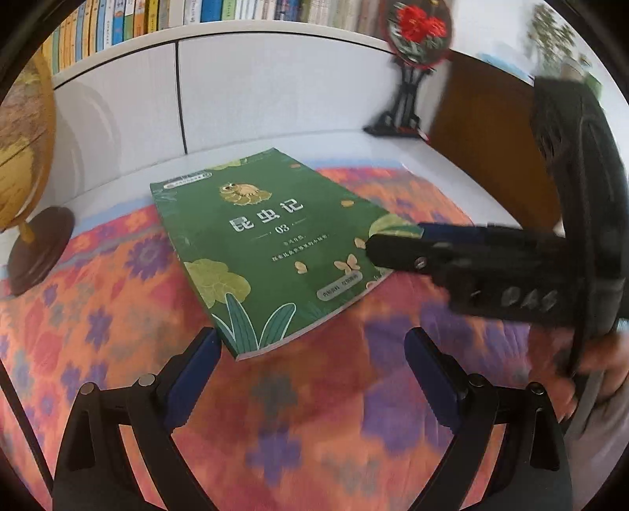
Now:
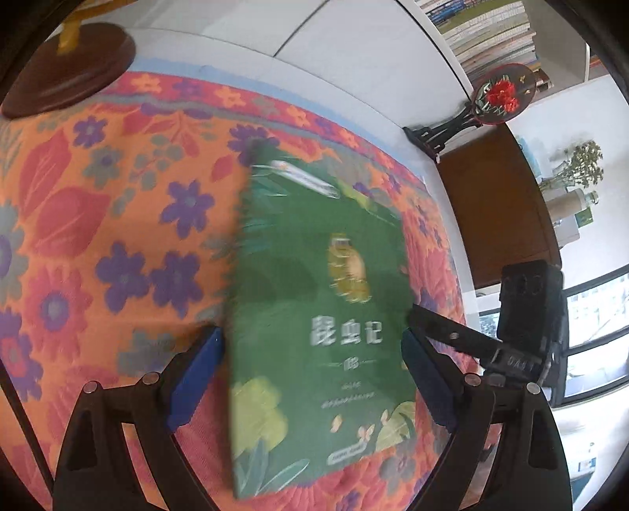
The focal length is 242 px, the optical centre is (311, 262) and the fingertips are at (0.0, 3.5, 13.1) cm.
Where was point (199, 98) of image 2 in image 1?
[112, 236]
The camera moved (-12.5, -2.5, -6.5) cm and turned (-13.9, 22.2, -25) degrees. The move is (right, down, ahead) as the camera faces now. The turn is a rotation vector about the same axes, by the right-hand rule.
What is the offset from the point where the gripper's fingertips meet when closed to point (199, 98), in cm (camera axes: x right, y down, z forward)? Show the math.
Same point in image 1: (112, 236)
Lens distortion: too large to triangulate
Depth ≈ 14.0 cm
Right of the camera ≈ -8.7 cm
Down from the camera ≈ -12.7 cm
Offset = (right, down, depth) - fingertips = (-8.7, -12.7, 14.0) - (0.0, 3.5, 13.1) = (-8.7, -16.2, 0.9) cm
Would closing now pinch that exact spot? no
